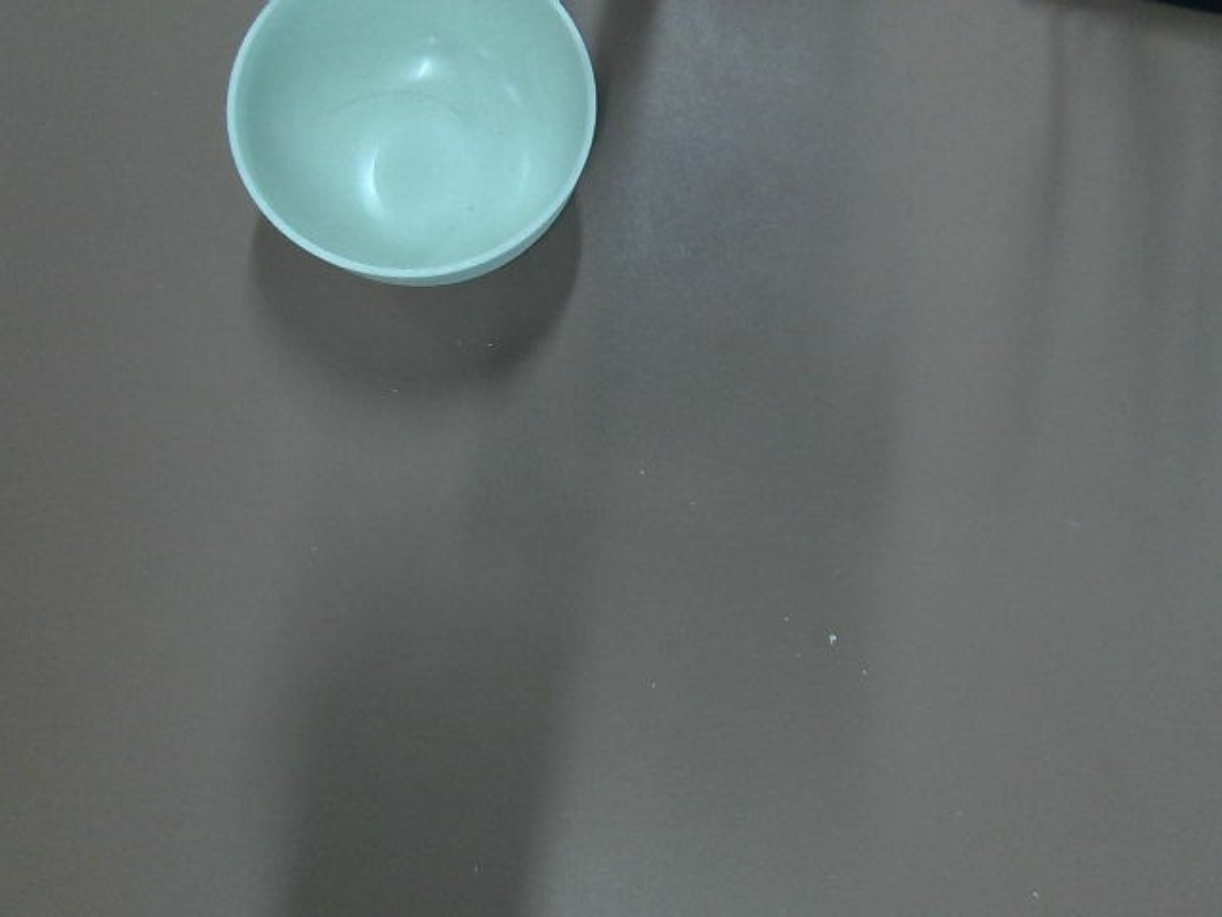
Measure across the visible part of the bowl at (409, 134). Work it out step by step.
Actual size ≈ 13.1 cm
Edge pixels: (231, 142), (590, 142)
Size in the image = 590 - 231 = 359 px
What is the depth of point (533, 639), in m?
0.35
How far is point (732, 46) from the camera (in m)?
0.39
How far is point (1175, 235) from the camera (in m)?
0.38
